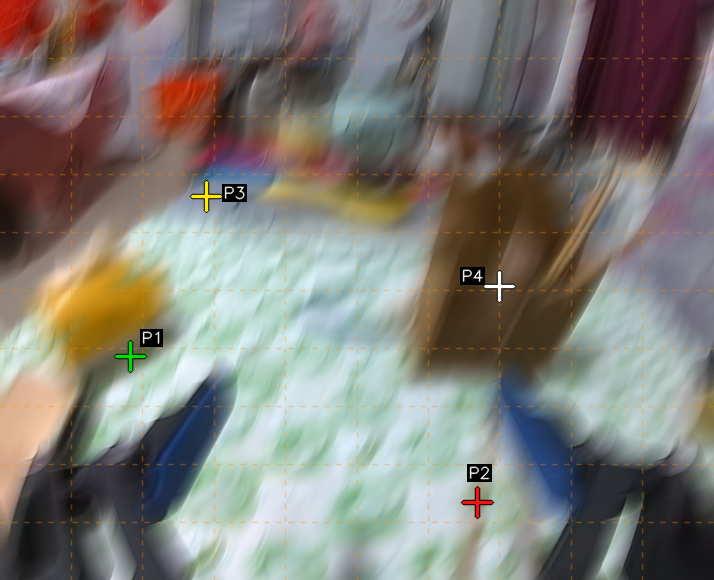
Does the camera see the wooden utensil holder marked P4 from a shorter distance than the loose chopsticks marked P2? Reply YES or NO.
NO
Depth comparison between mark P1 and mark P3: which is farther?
Mark P3
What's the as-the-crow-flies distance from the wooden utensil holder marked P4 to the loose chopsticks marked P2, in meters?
0.165 metres
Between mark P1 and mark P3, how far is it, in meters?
0.450 metres
